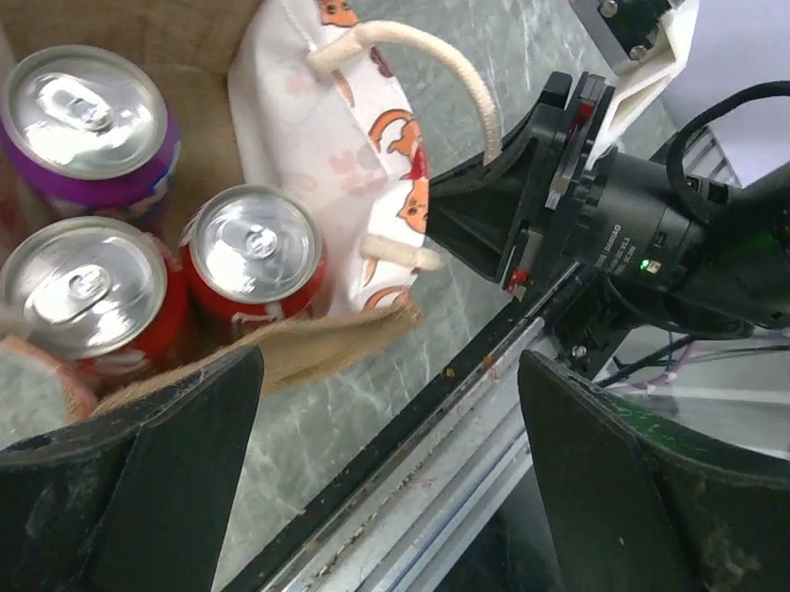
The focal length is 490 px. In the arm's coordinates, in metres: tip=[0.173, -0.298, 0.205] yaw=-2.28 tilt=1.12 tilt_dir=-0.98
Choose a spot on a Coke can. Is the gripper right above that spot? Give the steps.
Coke can: at (253, 252)
Spot straight below the gripper: (260, 374)
Gap right in the picture ~ -0.031 m
Gap up in the picture ~ 0.048 m
Picture right, in the arm's axes = (cos(yaw), sin(yaw)) = (cos(-2.28), sin(-2.28)) = (-0.651, -0.759)
Picture up, in the arm's axes = (-sin(yaw), cos(yaw)) = (0.759, -0.651)
Move = gap right * picture right + gap up * picture up = -0.031 * (-0.651, -0.759) + 0.048 * (0.759, -0.651) = (0.057, -0.008) m
Goal = tip + move = (0.173, -0.298) + (0.057, -0.008) = (0.230, -0.306) m
Distance to move = sqrt(0.057**2 + (-0.008)**2) = 0.058 m
Lined up (within 0.02 m)? 0.058 >= 0.02, so no
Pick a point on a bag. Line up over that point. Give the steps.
Bag: at (284, 80)
Spot straight below the gripper: (260, 374)
Gap right in the picture ~ -0.017 m (measured parallel to the ground, though from here the point appears right of the landing spot)
Gap up in the picture ~ 0.149 m
Picture right, in the arm's axes = (cos(yaw), sin(yaw)) = (cos(-2.28), sin(-2.28)) = (-0.651, -0.759)
Picture up, in the arm's axes = (-sin(yaw), cos(yaw)) = (0.759, -0.651)
Move = gap right * picture right + gap up * picture up = -0.017 * (-0.651, -0.759) + 0.149 * (0.759, -0.651) = (0.124, -0.084) m
Goal = tip + move = (0.173, -0.298) + (0.124, -0.084) = (0.297, -0.382) m
Distance to move = sqrt(0.124**2 + (-0.084)**2) = 0.150 m
Lined up before the move (within 0.02 m)? 0.150 >= 0.02, so no
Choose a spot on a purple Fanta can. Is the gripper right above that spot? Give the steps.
Purple Fanta can: at (89, 126)
Spot straight below the gripper: (260, 374)
Gap right in the picture ~ -0.096 m
Gap up in the picture ~ 0.090 m
Picture right, in the arm's axes = (cos(yaw), sin(yaw)) = (cos(-2.28), sin(-2.28)) = (-0.651, -0.759)
Picture up, in the arm's axes = (-sin(yaw), cos(yaw)) = (0.759, -0.651)
Move = gap right * picture right + gap up * picture up = -0.096 * (-0.651, -0.759) + 0.090 * (0.759, -0.651) = (0.131, 0.014) m
Goal = tip + move = (0.173, -0.298) + (0.131, 0.014) = (0.304, -0.284) m
Distance to move = sqrt(0.131**2 + 0.014**2) = 0.132 m
Lined up (within 0.02 m)? 0.132 >= 0.02, so no
